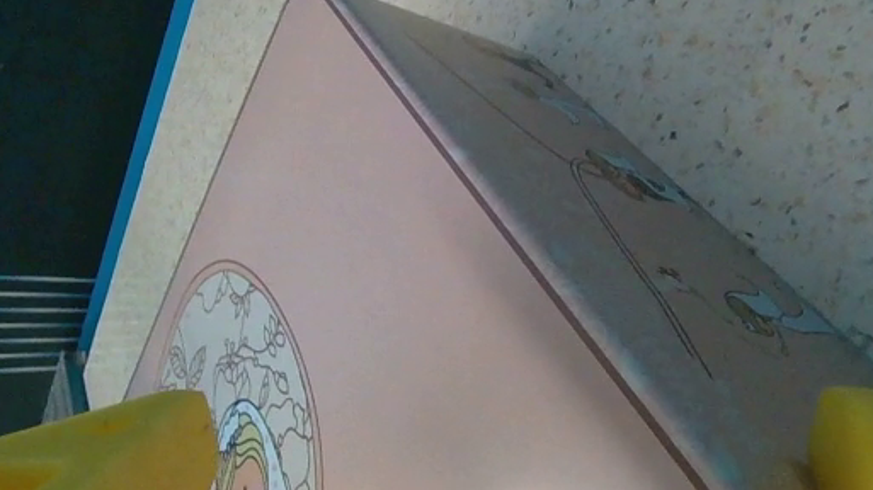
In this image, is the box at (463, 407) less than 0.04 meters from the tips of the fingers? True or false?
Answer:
True.
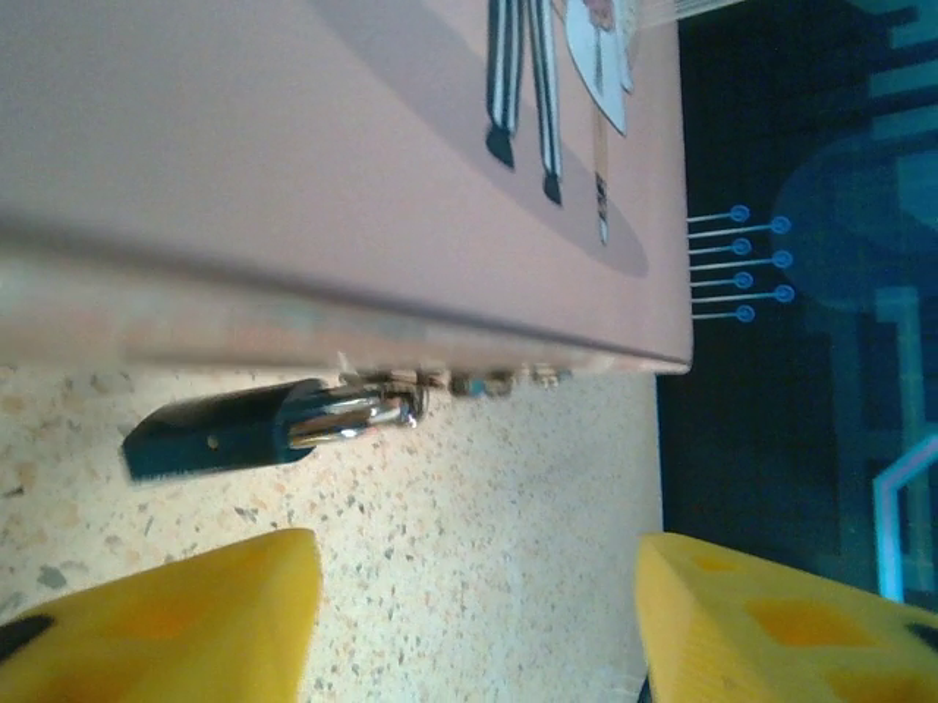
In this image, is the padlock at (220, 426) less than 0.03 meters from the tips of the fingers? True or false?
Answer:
False.
